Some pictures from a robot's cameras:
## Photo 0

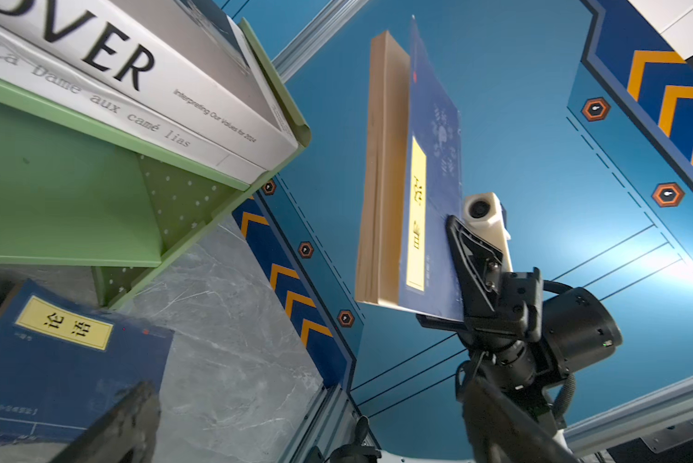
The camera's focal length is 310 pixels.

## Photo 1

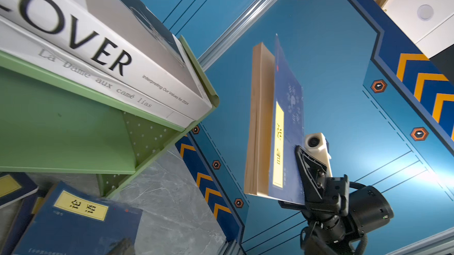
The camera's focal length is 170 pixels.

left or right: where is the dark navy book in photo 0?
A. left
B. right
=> A
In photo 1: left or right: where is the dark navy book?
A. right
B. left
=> B
